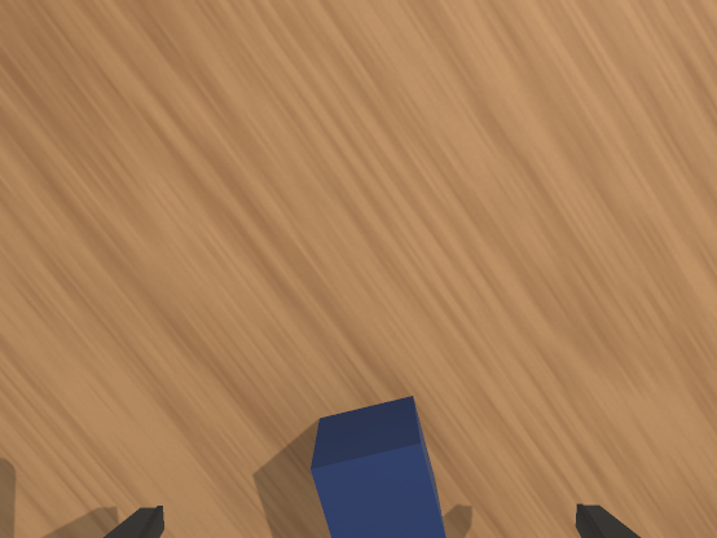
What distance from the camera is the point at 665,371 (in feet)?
0.46

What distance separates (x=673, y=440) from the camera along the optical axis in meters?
0.14

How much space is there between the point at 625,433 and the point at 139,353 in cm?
11.3

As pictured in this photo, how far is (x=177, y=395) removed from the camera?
0.468ft

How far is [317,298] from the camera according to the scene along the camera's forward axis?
137mm

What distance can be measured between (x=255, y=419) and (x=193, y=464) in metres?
0.02

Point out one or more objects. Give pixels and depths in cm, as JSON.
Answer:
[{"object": "block", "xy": [377, 481], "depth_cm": 12.2}]

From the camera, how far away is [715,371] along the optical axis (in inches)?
5.48

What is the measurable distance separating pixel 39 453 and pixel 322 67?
11.0cm

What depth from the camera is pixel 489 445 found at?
14.4cm

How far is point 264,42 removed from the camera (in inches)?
4.95

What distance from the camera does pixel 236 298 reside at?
0.451 ft

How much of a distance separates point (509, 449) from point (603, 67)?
3.42 inches

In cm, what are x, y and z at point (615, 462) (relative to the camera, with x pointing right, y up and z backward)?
(6.0, -4.5, -14.4)

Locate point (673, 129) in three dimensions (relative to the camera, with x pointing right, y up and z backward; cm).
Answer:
(6.6, 2.9, -12.8)
